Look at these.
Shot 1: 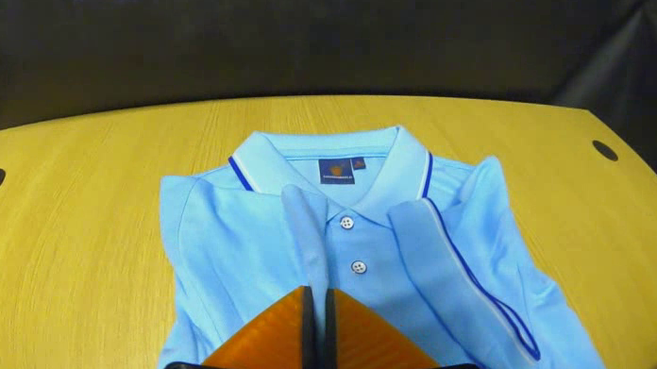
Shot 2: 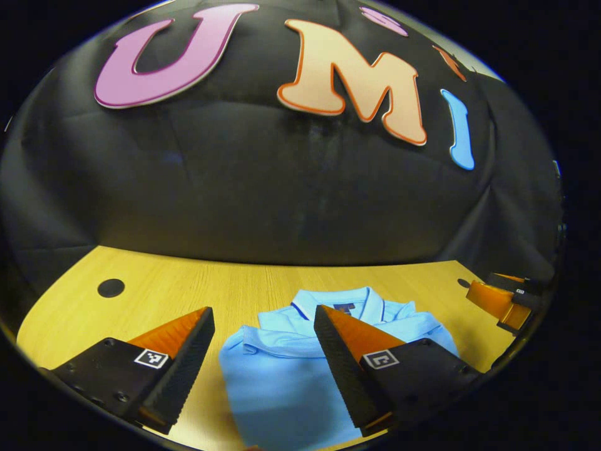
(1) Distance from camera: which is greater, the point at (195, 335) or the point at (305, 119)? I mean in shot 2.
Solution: The point at (305, 119) lies farther out.
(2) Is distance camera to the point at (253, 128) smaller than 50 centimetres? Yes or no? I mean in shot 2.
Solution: Yes.
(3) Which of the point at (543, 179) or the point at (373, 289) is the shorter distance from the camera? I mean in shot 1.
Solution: The point at (373, 289) is nearer.
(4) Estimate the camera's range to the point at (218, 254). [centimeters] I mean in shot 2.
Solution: About 33.7 centimetres.
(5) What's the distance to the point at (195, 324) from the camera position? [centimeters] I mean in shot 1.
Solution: 13.2 centimetres, roughly.
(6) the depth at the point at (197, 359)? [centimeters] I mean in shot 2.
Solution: Its depth is about 7.8 centimetres.
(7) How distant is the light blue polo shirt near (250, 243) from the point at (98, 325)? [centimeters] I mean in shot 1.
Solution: approx 11.7 centimetres
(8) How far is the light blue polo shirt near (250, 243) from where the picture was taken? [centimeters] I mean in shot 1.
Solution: Its depth is about 17.4 centimetres.
